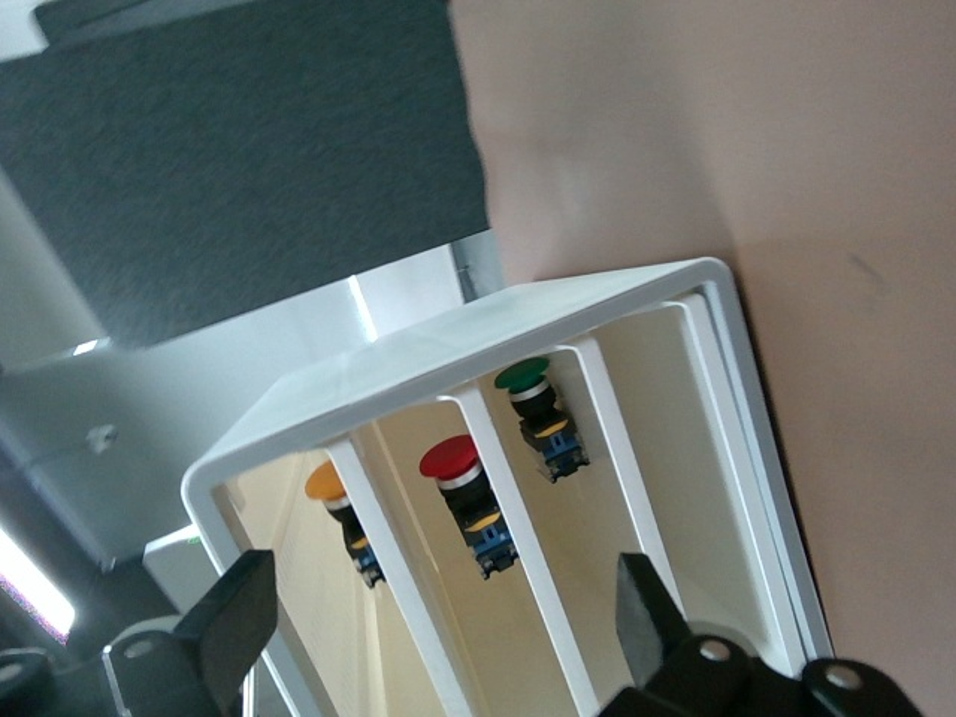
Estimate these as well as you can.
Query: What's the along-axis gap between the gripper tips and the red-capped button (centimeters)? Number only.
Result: 16.6
